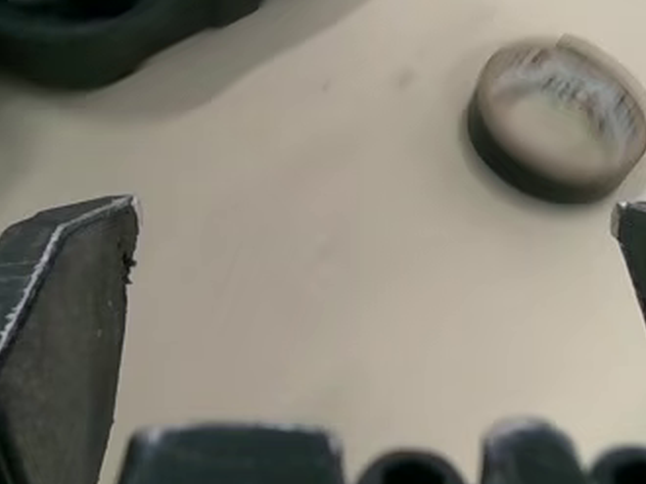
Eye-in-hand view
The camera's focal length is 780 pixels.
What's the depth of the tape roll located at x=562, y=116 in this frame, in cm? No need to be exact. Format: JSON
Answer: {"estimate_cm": 22}
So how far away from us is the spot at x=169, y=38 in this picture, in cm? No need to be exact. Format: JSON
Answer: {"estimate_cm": 21}
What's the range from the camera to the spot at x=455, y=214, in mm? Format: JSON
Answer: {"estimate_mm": 210}
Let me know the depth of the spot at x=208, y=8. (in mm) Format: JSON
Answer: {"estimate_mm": 213}
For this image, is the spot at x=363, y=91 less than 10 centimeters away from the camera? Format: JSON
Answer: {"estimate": false}
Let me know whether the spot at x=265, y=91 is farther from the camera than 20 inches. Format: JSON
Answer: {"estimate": false}
